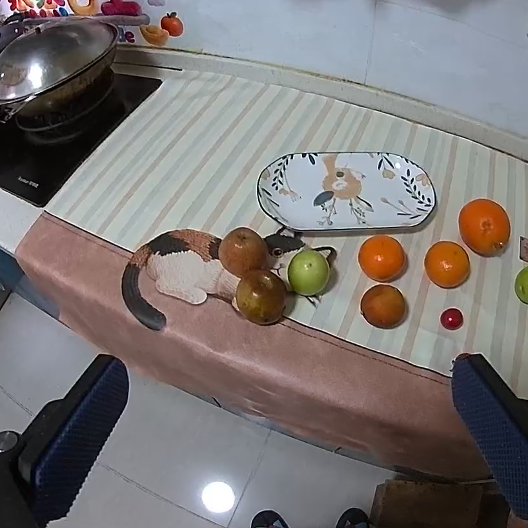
Query: Would a negative result for the width of the oval floral plate at (312, 192) minus the width of the green apple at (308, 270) indicate a calculation mistake?
Result: Yes
Query: Scanning the picture right to left like Arabic text, which would you reach first, the larger orange at (484, 224) or the green apple?
Result: The larger orange
Query: If you're looking at the larger orange at (484, 224) in the image and want to look at the green apple next, which way do you shift your gaze, left or right?
Result: Left
Query: Which of the oval floral plate at (312, 192) or the green apple could be photographed in full against the smaller backdrop?
Result: The green apple
